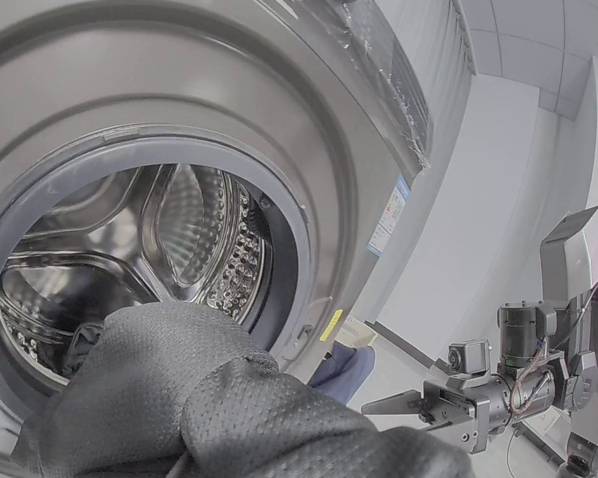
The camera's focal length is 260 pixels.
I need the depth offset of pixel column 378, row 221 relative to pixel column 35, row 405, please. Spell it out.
twenty-four centimetres
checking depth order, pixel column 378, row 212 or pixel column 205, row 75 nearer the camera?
pixel column 205, row 75
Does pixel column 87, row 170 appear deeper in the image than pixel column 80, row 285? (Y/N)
N
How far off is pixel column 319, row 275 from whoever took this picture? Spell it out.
thirty-one centimetres
